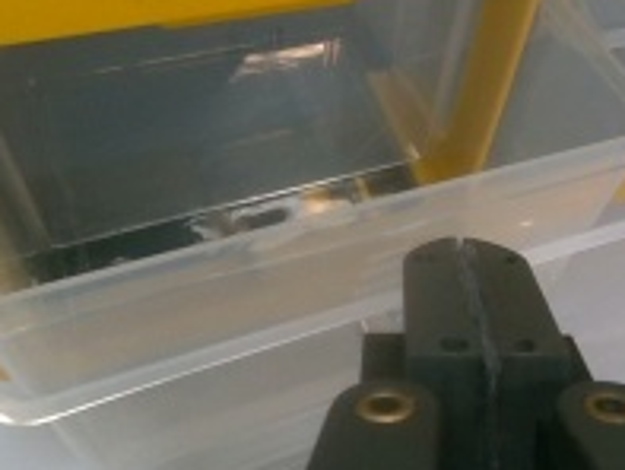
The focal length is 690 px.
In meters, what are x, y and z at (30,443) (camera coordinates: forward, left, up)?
(0.186, 0.072, -0.054)

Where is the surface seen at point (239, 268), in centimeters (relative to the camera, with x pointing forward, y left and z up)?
(8.8, 0.9, -0.4)

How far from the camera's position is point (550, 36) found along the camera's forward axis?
0.481 ft

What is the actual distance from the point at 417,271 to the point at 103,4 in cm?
6.6

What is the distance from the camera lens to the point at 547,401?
75 mm

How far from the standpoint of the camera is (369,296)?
107 mm

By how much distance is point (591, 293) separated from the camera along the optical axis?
220 mm

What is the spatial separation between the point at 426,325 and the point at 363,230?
17mm

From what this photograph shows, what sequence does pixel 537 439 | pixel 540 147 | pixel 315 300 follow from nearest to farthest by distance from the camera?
pixel 537 439 < pixel 315 300 < pixel 540 147

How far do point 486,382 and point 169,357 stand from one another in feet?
0.14

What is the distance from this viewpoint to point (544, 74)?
0.15m

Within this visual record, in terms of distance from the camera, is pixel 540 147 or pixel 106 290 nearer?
pixel 106 290

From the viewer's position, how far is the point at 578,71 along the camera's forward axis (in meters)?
0.14

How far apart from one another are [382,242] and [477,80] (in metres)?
0.10

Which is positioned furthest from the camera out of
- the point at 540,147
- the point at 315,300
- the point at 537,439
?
the point at 540,147

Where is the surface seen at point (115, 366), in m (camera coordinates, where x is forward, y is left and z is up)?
(0.090, 0.025, -0.017)

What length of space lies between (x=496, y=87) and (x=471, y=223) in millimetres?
73

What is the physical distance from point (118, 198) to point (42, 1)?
98 mm

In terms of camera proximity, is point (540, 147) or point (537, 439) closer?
point (537, 439)

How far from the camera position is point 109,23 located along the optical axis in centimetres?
11.7

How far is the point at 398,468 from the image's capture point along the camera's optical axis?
0.06 metres

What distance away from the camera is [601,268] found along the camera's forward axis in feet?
0.74
